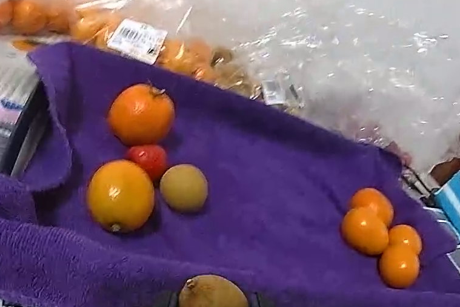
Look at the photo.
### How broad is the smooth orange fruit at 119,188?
0.032 metres.

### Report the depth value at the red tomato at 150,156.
0.207 metres.

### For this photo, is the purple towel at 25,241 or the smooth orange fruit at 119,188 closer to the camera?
The purple towel.

